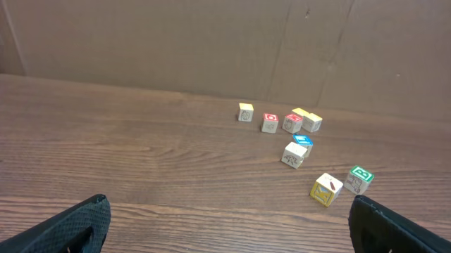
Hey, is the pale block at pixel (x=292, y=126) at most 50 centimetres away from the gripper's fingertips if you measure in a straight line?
yes
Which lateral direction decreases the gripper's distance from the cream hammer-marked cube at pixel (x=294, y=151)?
right
